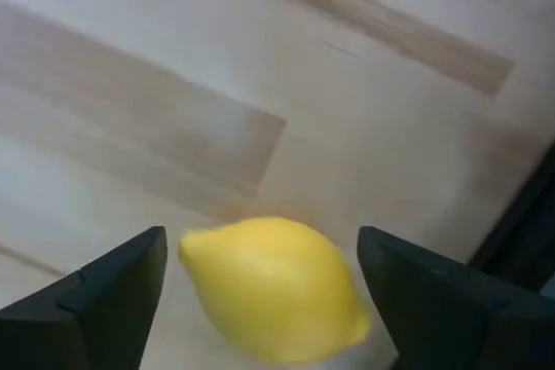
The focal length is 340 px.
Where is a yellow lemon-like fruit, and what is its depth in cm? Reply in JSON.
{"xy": [269, 271], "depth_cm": 10.3}
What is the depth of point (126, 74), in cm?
11.4
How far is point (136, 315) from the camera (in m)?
0.078
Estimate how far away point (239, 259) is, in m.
0.105
